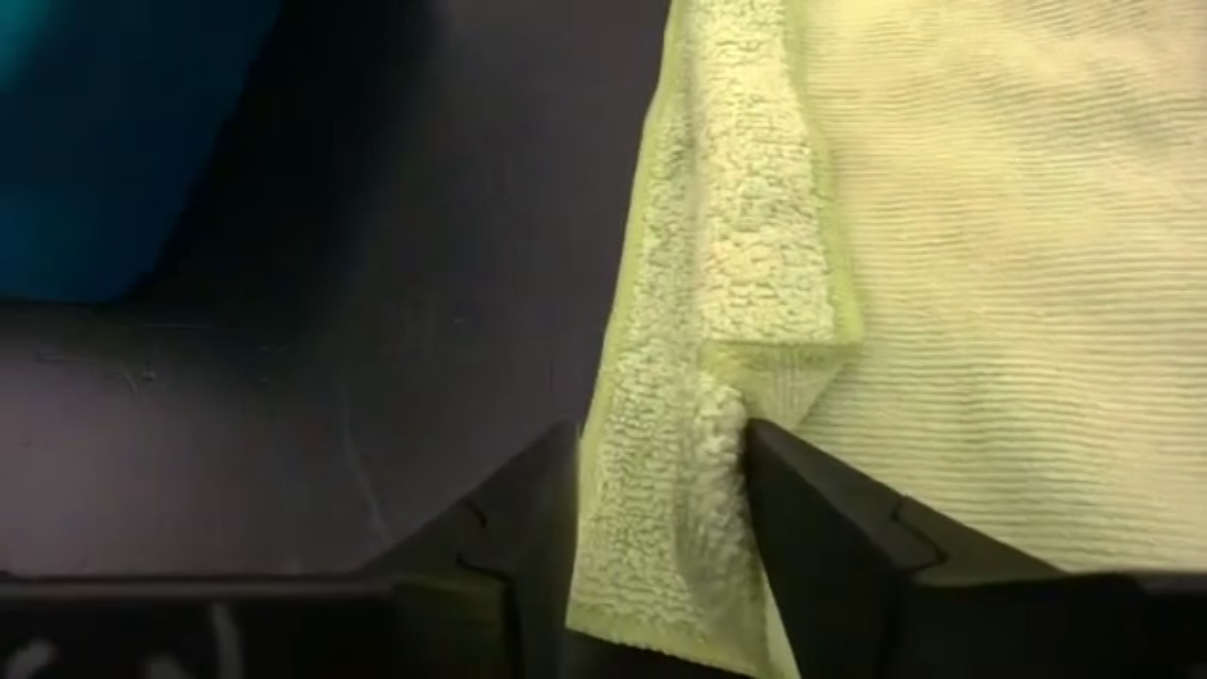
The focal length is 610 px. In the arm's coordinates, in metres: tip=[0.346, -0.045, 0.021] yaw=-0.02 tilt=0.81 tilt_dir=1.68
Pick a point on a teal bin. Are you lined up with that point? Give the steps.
Teal bin: at (123, 68)
Where the gripper would land if it went straight down: (671, 489)
Error right in the picture ≈ -0.156 m
Error up in the picture ≈ 0.123 m
Picture right, in the arm's axes = (cos(yaw), sin(yaw)) = (cos(-0.02), sin(-0.02)) = (1.000, -0.020)
Picture up, in the arm's axes = (-sin(yaw), cos(yaw)) = (0.020, 1.000)
Move = error right × picture right + error up × picture up = -0.156 × (1.000, -0.020) + 0.123 × (0.020, 1.000) = (-0.154, 0.126) m
New position = tip + move = (0.346, -0.045) + (-0.154, 0.126) = (0.192, 0.081) m
Length of the move = √((-0.154)² + 0.126²) = 0.199 m
Lined up (within 0.02 m)? 0.199 ≥ 0.02, so no
